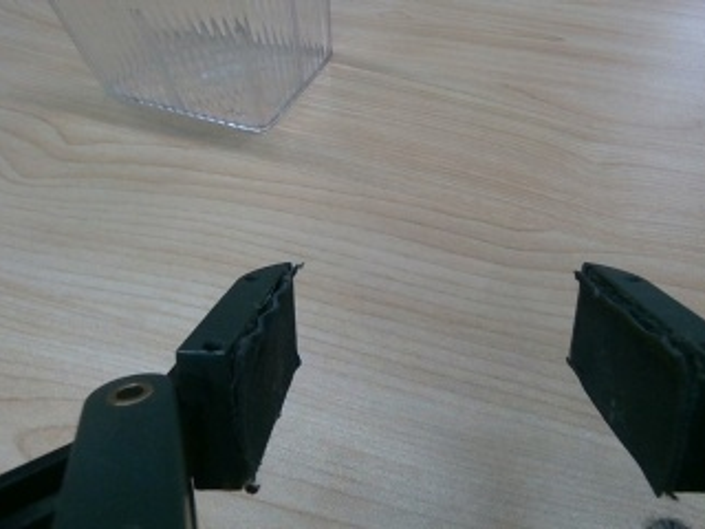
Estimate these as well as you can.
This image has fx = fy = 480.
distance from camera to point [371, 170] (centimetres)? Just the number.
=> 21.1
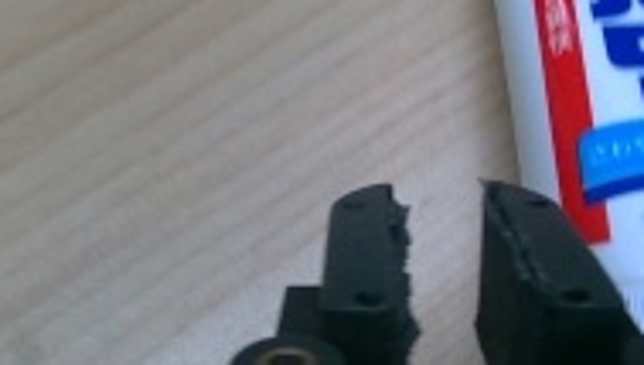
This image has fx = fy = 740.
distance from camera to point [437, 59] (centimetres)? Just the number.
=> 17.1
